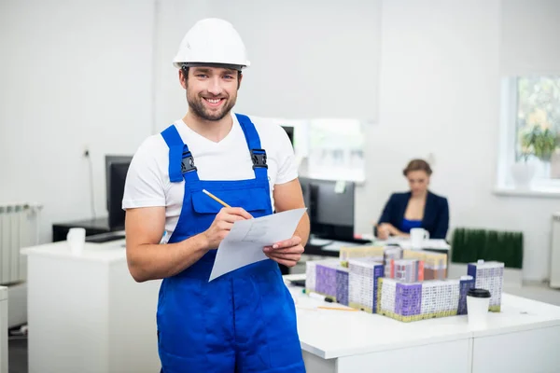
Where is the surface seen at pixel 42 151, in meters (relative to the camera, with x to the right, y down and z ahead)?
(-1.79, -0.26, 5.08)

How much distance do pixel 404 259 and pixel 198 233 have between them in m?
1.24

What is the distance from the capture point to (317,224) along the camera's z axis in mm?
4234

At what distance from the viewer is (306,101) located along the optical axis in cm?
630

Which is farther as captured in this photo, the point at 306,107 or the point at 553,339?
the point at 306,107

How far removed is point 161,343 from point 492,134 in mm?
4650

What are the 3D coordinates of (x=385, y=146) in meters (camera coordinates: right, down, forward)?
(0.96, -0.36, 6.12)

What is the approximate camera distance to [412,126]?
6039 millimetres

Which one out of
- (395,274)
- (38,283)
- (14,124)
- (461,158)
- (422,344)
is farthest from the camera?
(461,158)

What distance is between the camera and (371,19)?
20.0ft

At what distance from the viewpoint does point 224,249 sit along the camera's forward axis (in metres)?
1.57

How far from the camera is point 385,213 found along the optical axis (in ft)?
17.5

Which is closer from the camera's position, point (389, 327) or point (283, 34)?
point (389, 327)

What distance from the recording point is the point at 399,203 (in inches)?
207

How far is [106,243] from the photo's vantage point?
3.83 meters

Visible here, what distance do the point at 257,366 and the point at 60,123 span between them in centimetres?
400

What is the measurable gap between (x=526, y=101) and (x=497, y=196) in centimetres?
86

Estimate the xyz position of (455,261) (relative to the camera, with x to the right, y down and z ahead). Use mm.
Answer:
(1500, 644, 5781)

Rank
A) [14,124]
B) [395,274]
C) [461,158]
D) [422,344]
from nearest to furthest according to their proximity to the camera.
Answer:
1. [422,344]
2. [395,274]
3. [14,124]
4. [461,158]

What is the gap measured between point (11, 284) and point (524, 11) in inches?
180

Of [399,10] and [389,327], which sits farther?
[399,10]

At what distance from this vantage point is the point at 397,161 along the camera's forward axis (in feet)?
20.0

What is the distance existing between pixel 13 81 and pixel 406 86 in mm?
3274
